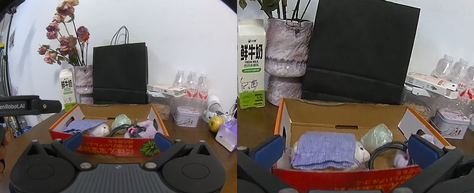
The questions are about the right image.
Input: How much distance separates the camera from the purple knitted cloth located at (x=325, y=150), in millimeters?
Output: Looks like 286 mm.
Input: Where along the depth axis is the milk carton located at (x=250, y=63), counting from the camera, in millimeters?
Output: Somewhere near 432 mm.
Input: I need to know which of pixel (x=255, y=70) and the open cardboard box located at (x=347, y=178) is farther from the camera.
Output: That would be pixel (x=255, y=70).
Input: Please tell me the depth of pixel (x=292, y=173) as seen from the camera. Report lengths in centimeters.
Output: Approximately 22.9 cm.
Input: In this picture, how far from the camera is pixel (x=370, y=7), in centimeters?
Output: Roughly 43.7 cm from the viewpoint.
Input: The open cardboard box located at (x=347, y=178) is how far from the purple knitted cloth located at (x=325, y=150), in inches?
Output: It comes to 2.2 in.
